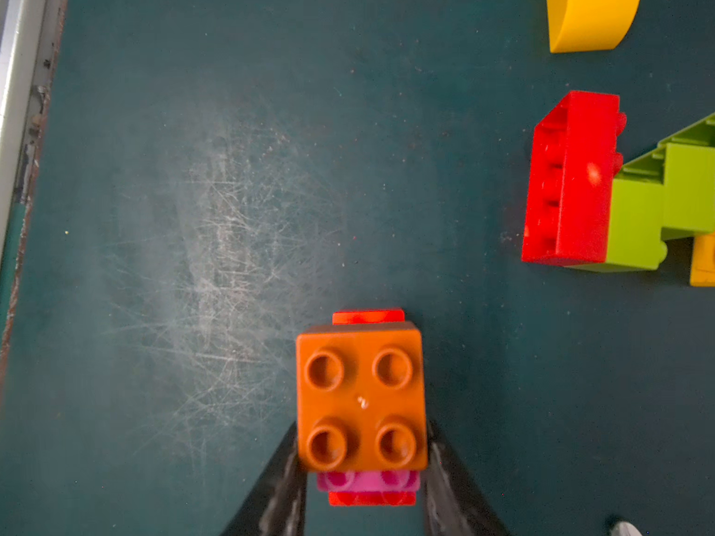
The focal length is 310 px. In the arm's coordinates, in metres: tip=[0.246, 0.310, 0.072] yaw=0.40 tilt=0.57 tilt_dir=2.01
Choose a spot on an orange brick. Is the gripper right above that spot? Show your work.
Orange brick: at (361, 398)
Spot straight below the gripper: (356, 440)
Error right in the image ≈ 0.002 m
Error up in the image ≈ 0.017 m
Image right, in the arm's axes = (cos(yaw), sin(yaw)) = (cos(0.40), sin(0.40)) = (0.921, 0.389)
Image up, in the arm's axes = (-sin(yaw), cos(yaw)) = (-0.389, 0.921)
Move = error right * image right + error up * image up = 0.002 * (0.921, 0.389) + 0.017 * (-0.389, 0.921) = (-0.005, 0.016) m
Target = tip + move = (0.246, 0.310) + (-0.005, 0.016) = (0.241, 0.326) m
Distance to move = sqrt((-0.005)^2 + 0.016^2) = 0.017 m
Lined up (within 0.02 m)? 0.017 < 0.02, so yes
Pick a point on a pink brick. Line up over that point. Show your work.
Pink brick: at (367, 480)
Spot straight below the gripper: (356, 440)
Error right in the image ≈ 0.003 m
Error up in the image ≈ -0.008 m
Image right, in the arm's axes = (cos(yaw), sin(yaw)) = (cos(0.40), sin(0.40)) = (0.921, 0.389)
Image up, in the arm's axes = (-sin(yaw), cos(yaw)) = (-0.389, 0.921)
Move = error right * image right + error up * image up = 0.003 * (0.921, 0.389) + (-0.008) * (-0.389, 0.921) = (0.006, -0.006) m
Target = tip + move = (0.246, 0.310) + (0.006, -0.006) = (0.252, 0.304) m
Distance to move = sqrt(0.006^2 + (-0.006)^2) = 0.008 m
Lined up already (within 0.02 m)? 0.008 < 0.02, so yes
